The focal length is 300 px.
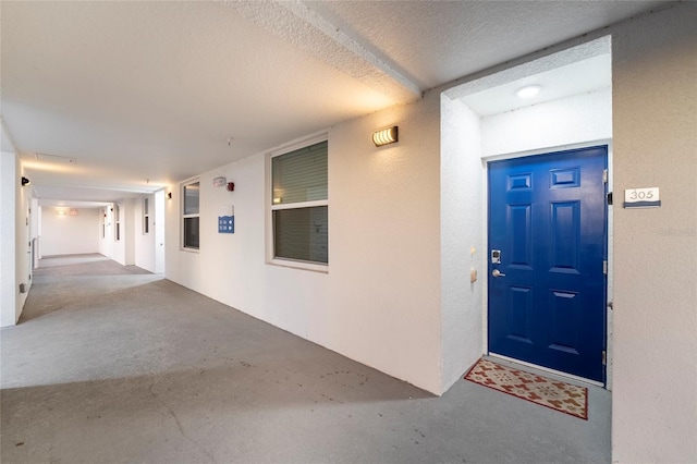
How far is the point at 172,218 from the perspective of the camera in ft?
23.5

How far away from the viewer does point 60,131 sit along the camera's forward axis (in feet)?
10.5

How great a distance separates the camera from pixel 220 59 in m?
1.89

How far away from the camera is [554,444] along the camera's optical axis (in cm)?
179

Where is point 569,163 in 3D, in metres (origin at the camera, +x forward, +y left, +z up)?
(2.56, -1.88, 0.58)

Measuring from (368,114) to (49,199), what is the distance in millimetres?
13054

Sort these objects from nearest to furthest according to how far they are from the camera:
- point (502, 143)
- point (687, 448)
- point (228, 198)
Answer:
point (687, 448), point (502, 143), point (228, 198)

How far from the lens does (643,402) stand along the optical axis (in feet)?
4.99

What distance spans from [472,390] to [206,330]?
314 cm

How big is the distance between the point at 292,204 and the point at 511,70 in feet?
8.75

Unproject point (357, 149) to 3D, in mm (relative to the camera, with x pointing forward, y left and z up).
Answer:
(2877, -89, 789)

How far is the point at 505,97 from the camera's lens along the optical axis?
8.37 ft

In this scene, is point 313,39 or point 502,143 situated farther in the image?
point 502,143

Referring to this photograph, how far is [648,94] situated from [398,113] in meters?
1.54

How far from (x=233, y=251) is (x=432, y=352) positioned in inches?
142

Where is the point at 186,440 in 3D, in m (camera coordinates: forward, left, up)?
(1.82, 0.98, -1.27)

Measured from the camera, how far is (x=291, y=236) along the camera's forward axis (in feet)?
12.9

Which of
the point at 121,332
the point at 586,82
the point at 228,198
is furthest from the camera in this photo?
the point at 228,198

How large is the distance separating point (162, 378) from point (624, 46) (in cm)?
392

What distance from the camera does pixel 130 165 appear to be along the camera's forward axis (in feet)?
16.1

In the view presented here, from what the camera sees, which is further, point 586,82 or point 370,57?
point 586,82

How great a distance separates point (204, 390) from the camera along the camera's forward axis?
2.40m

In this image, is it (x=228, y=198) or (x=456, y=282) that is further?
(x=228, y=198)
